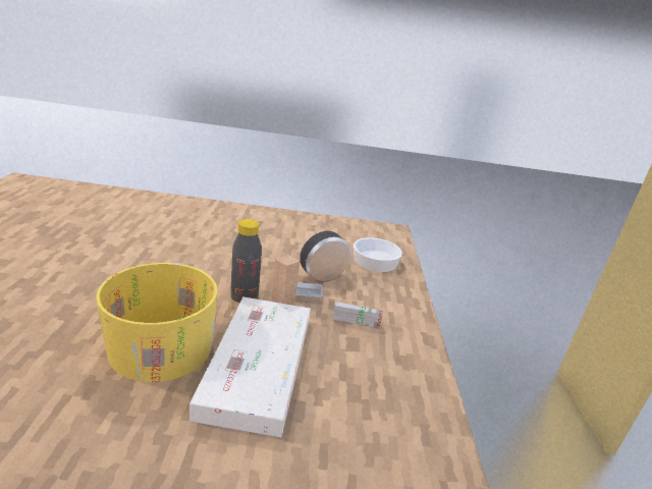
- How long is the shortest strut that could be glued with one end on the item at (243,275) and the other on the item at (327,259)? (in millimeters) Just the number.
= 82
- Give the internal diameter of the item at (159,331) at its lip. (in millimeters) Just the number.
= 130
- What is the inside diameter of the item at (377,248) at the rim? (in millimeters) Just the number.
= 86
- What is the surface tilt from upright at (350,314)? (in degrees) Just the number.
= 1
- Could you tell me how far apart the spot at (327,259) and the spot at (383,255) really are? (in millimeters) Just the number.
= 177
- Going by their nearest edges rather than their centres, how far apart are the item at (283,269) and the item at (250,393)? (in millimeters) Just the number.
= 8
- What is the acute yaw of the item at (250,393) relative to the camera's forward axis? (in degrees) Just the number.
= 2
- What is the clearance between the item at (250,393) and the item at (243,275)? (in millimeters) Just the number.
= 22
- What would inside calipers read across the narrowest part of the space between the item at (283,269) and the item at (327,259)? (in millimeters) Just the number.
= 63
